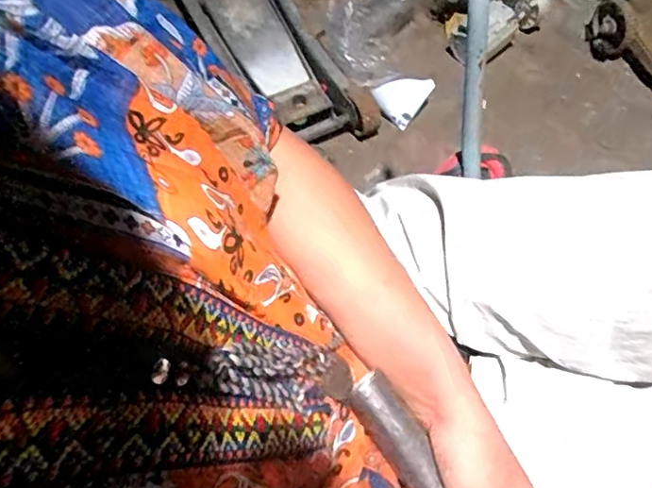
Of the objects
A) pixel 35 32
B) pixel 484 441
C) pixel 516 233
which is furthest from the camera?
pixel 516 233

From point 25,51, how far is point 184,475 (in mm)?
178

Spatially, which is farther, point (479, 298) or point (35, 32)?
point (479, 298)

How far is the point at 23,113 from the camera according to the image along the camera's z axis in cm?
20.1

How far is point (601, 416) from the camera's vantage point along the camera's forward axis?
38.8 cm

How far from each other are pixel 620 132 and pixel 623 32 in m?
0.236

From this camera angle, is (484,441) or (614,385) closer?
(484,441)

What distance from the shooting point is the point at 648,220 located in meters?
0.363

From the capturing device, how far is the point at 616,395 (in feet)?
1.252

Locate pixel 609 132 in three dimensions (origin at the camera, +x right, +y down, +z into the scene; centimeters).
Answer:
(60.9, -23.9, 111.6)

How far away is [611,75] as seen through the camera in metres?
1.150

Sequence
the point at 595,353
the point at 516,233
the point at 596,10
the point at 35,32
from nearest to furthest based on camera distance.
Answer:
1. the point at 35,32
2. the point at 595,353
3. the point at 516,233
4. the point at 596,10

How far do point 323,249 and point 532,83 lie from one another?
1005mm

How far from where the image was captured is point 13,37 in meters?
0.212

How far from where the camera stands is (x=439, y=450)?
1.082ft

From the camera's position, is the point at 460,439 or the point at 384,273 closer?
the point at 460,439

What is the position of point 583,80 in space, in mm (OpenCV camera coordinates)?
(575, -364, 1157)

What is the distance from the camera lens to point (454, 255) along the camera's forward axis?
40.6 cm

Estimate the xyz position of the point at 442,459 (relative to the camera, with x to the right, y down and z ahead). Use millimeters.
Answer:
(71, 132, 328)

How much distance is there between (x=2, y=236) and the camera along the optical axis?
0.178 meters

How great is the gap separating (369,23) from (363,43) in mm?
51

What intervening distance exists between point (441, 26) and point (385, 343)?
3.621 feet

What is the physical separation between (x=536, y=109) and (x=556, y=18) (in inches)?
11.90
